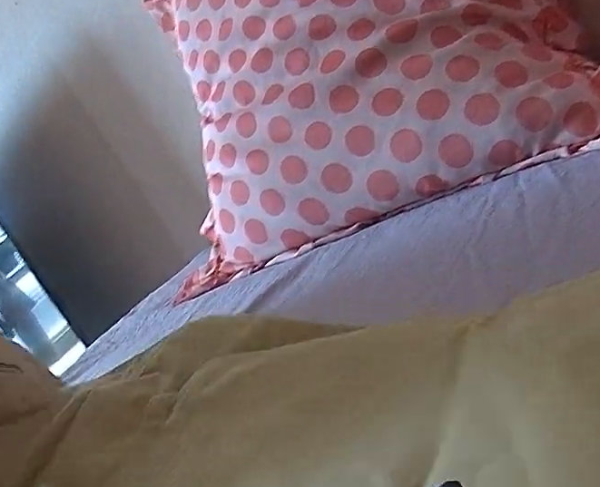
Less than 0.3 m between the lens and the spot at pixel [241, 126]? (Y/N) N
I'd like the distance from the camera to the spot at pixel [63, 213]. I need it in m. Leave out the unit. 1.024
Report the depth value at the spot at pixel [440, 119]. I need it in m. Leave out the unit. 0.424
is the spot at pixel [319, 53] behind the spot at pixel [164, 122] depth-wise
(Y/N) N
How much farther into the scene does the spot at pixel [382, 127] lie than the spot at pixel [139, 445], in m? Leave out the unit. 0.164
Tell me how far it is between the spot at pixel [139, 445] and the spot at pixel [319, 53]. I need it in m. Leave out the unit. 0.373
